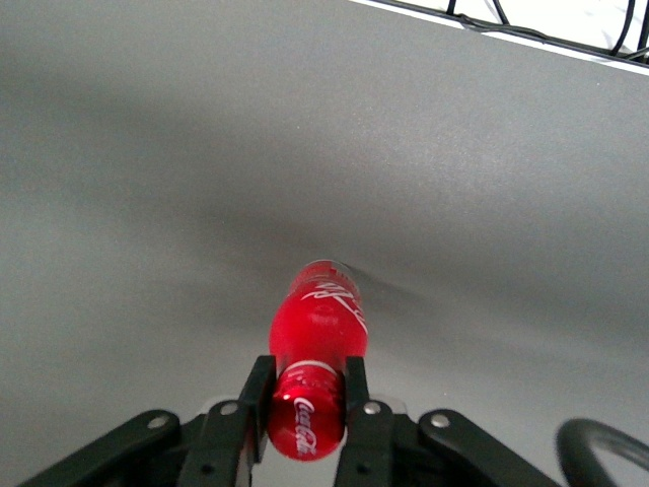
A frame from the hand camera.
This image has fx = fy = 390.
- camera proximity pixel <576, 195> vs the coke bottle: the coke bottle
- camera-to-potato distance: not in view
